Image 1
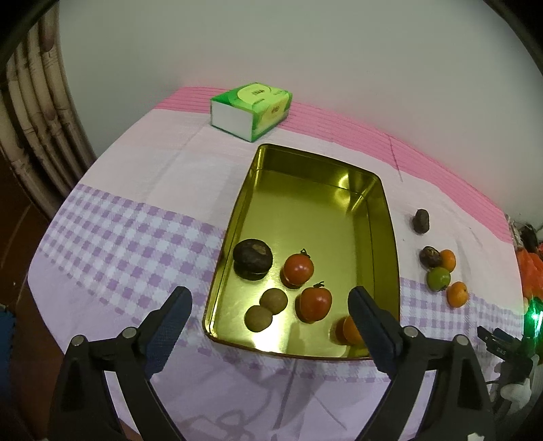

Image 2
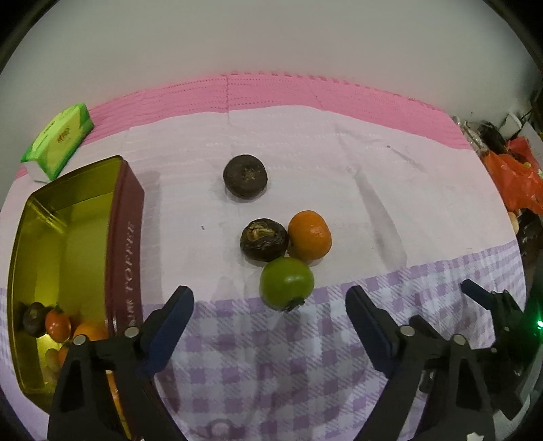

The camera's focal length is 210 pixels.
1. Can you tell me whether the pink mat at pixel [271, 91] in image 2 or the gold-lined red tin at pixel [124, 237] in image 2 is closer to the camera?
the gold-lined red tin
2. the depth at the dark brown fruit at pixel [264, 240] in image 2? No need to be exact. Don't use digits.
fifteen centimetres
